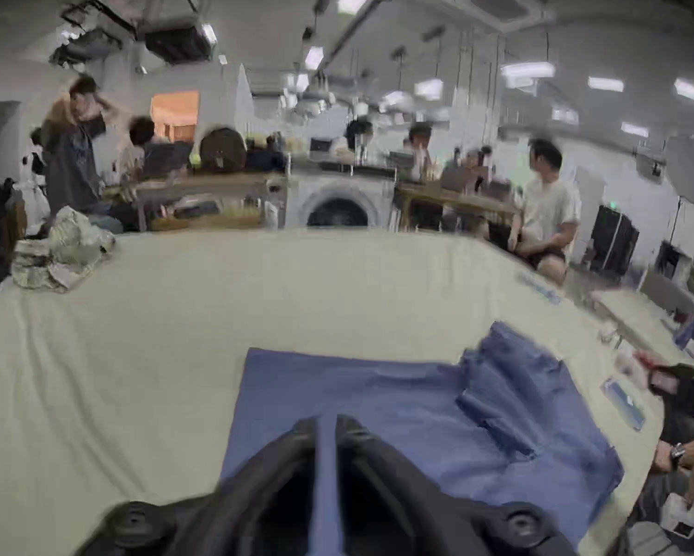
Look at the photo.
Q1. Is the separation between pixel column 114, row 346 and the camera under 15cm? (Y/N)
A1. N

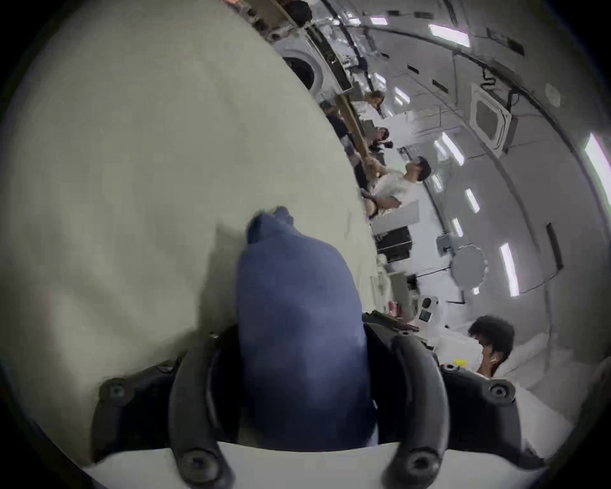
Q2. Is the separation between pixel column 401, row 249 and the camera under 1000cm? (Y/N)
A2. Y

